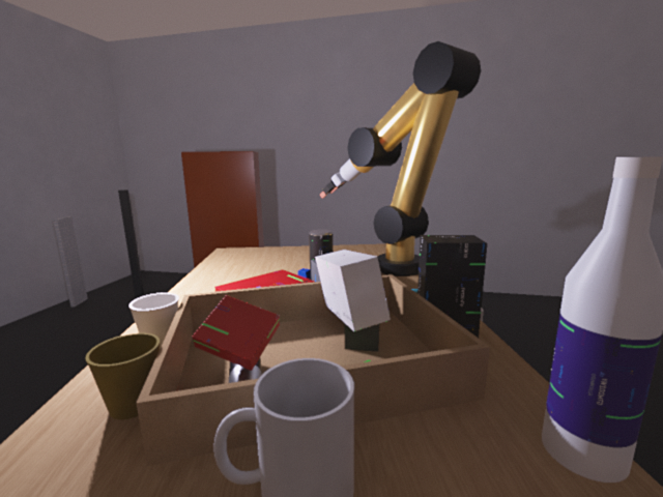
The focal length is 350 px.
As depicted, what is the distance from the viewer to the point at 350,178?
107.1cm

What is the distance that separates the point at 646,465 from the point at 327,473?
6.170 ft

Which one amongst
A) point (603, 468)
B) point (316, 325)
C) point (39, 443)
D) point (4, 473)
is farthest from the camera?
point (316, 325)

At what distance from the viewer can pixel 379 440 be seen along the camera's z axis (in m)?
0.385

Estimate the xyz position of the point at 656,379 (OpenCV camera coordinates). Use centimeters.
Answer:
(186.0, 75.1, 198.9)

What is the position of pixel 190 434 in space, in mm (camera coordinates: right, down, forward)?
(-147, 193, 361)

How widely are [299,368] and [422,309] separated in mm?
298

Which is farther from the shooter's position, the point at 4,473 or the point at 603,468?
the point at 4,473

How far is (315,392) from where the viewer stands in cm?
35.2

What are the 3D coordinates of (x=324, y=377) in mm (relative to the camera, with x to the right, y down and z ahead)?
(-7, 128, 344)

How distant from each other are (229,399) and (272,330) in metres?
0.124

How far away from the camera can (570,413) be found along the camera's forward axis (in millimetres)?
337

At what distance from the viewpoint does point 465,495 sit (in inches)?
12.62

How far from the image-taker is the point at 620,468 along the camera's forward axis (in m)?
0.328

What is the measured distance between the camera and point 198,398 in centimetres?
35.4

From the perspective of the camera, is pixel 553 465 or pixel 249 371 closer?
pixel 553 465

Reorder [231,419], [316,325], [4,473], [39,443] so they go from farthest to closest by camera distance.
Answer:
[316,325] > [39,443] > [4,473] > [231,419]

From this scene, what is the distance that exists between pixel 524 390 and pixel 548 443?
10.5cm

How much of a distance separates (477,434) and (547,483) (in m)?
0.075

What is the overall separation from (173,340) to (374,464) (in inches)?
11.87

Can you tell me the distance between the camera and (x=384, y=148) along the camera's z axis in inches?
36.58

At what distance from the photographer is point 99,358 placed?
0.436m
